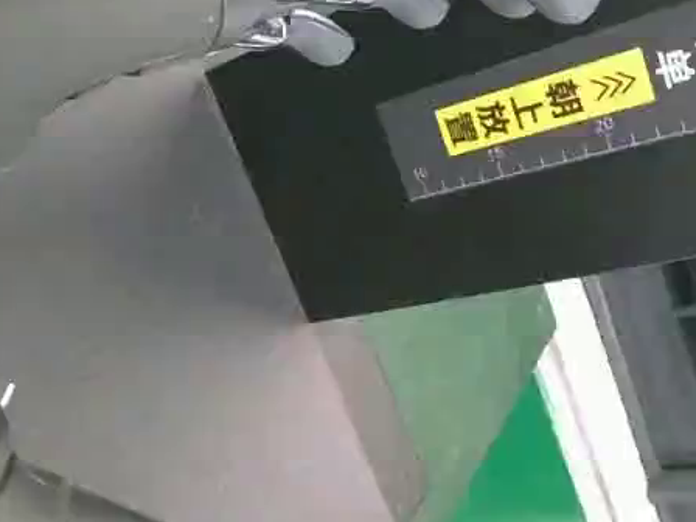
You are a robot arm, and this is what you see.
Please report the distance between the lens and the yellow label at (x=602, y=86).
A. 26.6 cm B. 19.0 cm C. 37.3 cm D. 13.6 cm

A

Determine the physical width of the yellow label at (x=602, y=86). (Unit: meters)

0.021 m.

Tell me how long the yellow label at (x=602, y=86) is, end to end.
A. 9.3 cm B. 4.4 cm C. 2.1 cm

A

